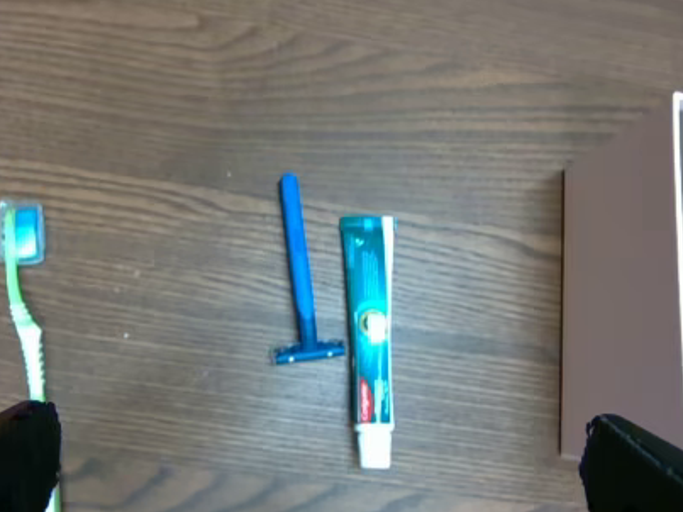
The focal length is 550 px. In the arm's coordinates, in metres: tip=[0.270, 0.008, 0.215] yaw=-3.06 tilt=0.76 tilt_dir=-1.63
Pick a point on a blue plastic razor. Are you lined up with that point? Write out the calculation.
Blue plastic razor: pixel (310, 348)
Going straight down, the gripper lands at: (263, 413)
Error right in the picture ≈ 0.025 m
Error up in the picture ≈ 0.036 m
Picture right, in the arm's axes = (cos(yaw), sin(yaw)) = (cos(-3.06), sin(-3.06)) = (-0.997, -0.082)
Picture up, in the arm's axes = (-sin(yaw), cos(yaw)) = (0.082, -0.997)
Move = error right * picture right + error up * picture up = 0.025 * (-0.997, -0.082) + 0.036 * (0.082, -0.997) = (-0.022, -0.038) m
Goal = tip + move = (0.270, 0.008) + (-0.022, -0.038) = (0.248, -0.030) m
Distance to move = sqrt((-0.022)^2 + (-0.038)^2) = 0.044 m
Lined up (within 0.02 m)? 0.044 >= 0.02, so no
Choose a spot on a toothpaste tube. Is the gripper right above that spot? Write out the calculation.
Toothpaste tube: pixel (368, 231)
Going straight down, the gripper lands at: (263, 413)
Error right in the picture ≈ 0.060 m
Error up in the picture ≈ 0.106 m
Picture right, in the arm's axes = (cos(yaw), sin(yaw)) = (cos(-3.06), sin(-3.06)) = (-0.997, -0.082)
Picture up, in the arm's axes = (-sin(yaw), cos(yaw)) = (0.082, -0.997)
Move = error right * picture right + error up * picture up = 0.060 * (-0.997, -0.082) + 0.106 * (0.082, -0.997) = (-0.051, -0.111) m
Goal = tip + move = (0.270, 0.008) + (-0.051, -0.111) = (0.219, -0.103) m
Distance to move = sqrt((-0.051)^2 + (-0.111)^2) = 0.122 m
Lined up (within 0.02 m)? 0.122 >= 0.02, so no
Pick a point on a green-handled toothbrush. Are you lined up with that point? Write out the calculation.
Green-handled toothbrush: pixel (29, 331)
Going straight down, the gripper lands at: (263, 413)
Error right in the picture ≈ -0.128 m
Error up in the picture ≈ 0.041 m
Picture right, in the arm's axes = (cos(yaw), sin(yaw)) = (cos(-3.06), sin(-3.06)) = (-0.997, -0.082)
Picture up, in the arm's axes = (-sin(yaw), cos(yaw)) = (0.082, -0.997)
Move = error right * picture right + error up * picture up = -0.128 * (-0.997, -0.082) + 0.041 * (0.082, -0.997) = (0.131, -0.030) m
Goal = tip + move = (0.270, 0.008) + (0.131, -0.030) = (0.401, -0.022) m
Distance to move = sqrt(0.131^2 + (-0.030)^2) = 0.134 m
Lined up (within 0.02 m)? 0.134 >= 0.02, so no
